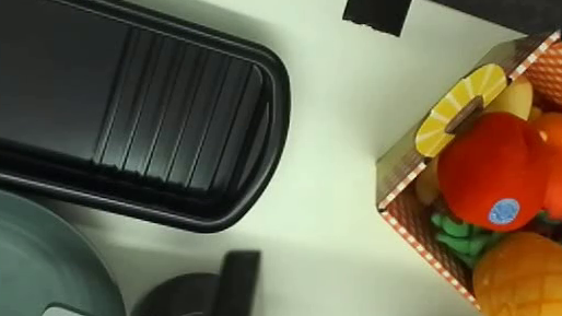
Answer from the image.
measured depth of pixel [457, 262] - 24.3 in.
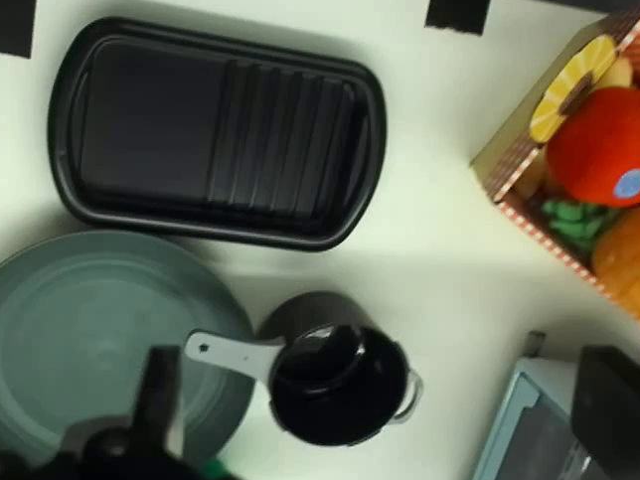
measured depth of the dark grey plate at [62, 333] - 23.3 in.
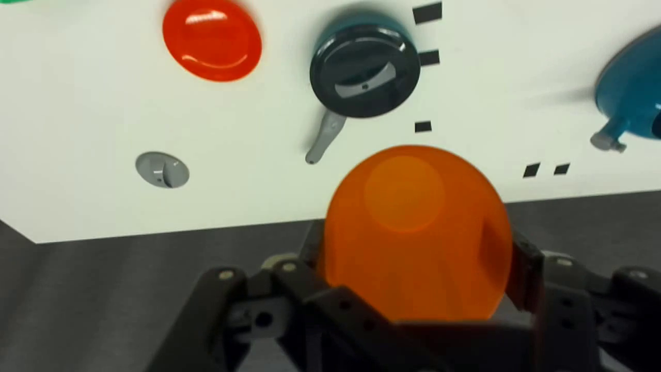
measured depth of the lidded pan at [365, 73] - 15.3 in.
